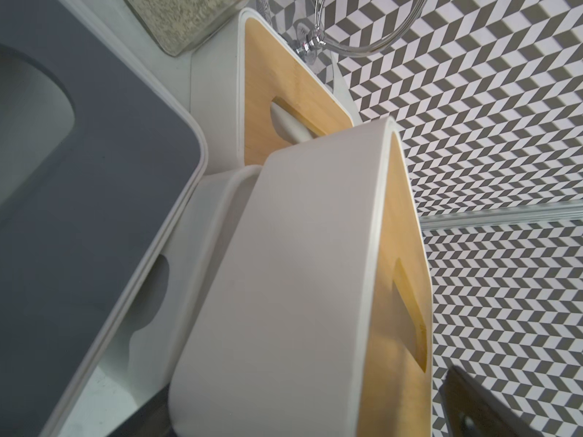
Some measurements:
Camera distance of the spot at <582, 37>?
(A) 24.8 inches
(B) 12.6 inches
B

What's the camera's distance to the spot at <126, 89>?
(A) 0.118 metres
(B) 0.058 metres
A

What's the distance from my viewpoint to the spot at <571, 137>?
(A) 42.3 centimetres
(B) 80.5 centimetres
A

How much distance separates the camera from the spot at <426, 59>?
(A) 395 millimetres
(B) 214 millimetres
A

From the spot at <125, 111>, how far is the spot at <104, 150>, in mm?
20 millimetres

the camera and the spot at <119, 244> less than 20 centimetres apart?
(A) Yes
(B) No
A

